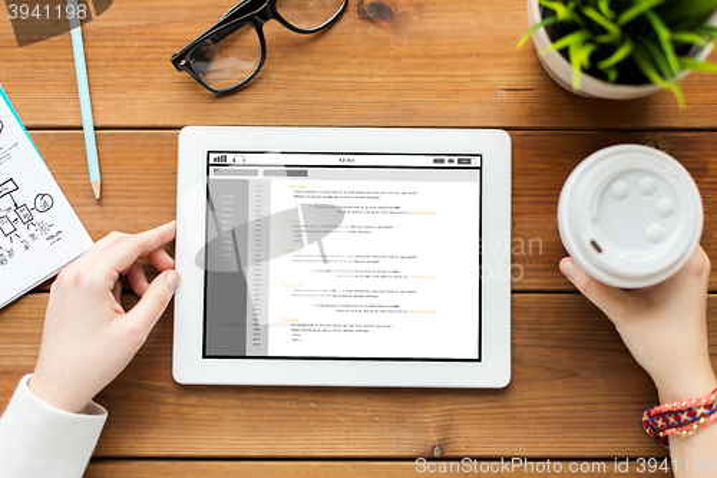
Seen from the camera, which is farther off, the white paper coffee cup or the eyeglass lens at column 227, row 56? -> eyeglass lens
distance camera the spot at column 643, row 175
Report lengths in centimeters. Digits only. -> 32.9
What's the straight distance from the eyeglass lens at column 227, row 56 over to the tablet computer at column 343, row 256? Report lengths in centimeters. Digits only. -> 17.0
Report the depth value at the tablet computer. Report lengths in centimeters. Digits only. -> 37.0
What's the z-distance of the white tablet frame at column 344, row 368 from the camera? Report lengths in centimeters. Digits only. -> 37.1
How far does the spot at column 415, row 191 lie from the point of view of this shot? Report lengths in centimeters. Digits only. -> 37.0
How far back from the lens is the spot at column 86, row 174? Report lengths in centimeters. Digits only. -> 39.1
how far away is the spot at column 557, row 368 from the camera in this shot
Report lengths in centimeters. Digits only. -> 38.4
